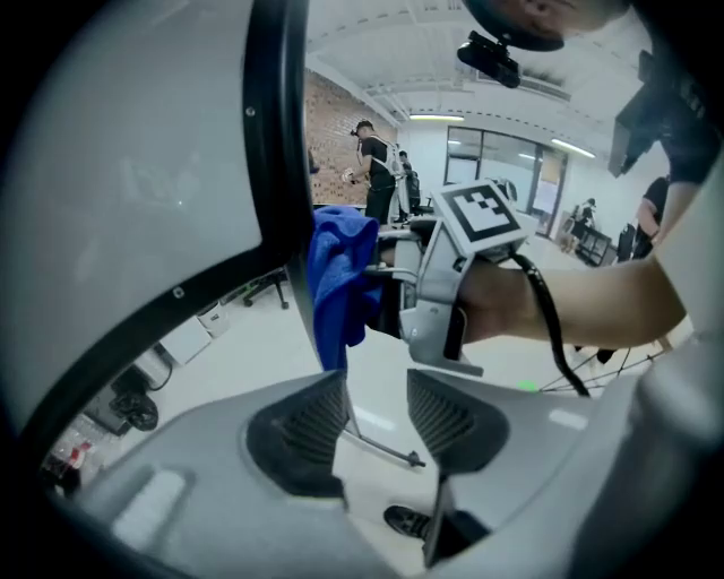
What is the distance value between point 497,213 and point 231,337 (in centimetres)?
138.6

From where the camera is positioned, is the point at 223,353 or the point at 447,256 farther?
the point at 223,353

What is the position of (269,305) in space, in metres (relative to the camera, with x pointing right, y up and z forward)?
(-0.788, -0.120, 1.219)

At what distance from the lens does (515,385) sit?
2.382 feet

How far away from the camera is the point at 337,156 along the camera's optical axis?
1967 millimetres

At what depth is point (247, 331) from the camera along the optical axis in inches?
39.46

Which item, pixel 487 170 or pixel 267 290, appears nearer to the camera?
pixel 267 290

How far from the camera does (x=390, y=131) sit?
9.836ft

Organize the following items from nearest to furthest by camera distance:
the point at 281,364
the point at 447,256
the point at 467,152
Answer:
the point at 447,256
the point at 281,364
the point at 467,152

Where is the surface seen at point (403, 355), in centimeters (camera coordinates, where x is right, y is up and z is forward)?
(18.3, -37.5, 94.4)

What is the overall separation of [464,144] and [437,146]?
74.3cm

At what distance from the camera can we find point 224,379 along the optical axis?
0.720m

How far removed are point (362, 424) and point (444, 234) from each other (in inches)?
32.07

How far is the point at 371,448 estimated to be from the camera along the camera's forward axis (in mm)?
539

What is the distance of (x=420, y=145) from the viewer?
3.404 m

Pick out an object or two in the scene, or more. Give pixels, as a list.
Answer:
- cloth [341, 284]

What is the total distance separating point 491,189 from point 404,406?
855 millimetres

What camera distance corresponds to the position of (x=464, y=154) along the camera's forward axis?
3.389m
